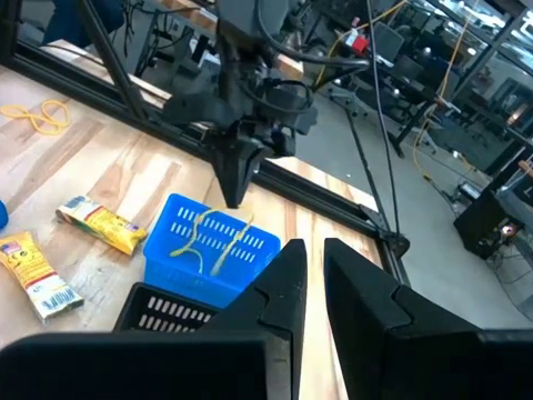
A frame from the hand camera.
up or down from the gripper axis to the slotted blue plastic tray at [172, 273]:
down
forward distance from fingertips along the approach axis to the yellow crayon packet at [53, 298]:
7 inches
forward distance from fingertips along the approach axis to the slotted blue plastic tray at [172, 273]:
9 inches
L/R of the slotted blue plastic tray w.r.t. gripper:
left
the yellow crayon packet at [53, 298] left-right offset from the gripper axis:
left: 9 inches
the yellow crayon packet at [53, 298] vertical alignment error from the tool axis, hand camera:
down: 5 inches
